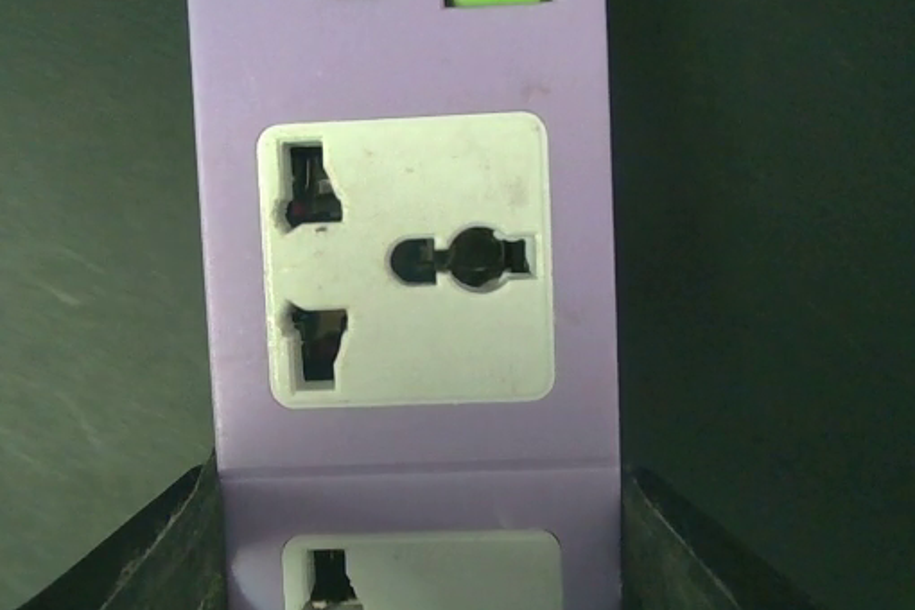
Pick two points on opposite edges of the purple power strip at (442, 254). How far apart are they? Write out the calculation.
True span ≈ 4.8 cm
Edge pixels: (204, 264), (613, 248)
Apparent span = sqrt((613 - 204)^2 + (264 - 248)^2) = 409 px
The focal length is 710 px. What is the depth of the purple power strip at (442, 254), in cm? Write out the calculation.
Distance = focal length * true span / apparent span = 710 * 4.8 / 409 = 8.3 cm
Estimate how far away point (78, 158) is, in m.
0.11
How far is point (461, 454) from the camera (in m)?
0.08
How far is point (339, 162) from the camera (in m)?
0.08
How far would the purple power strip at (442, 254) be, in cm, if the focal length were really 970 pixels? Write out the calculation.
Distance = focal length * true span / apparent span = 970 * 4.8 / 409 = 11.4 cm
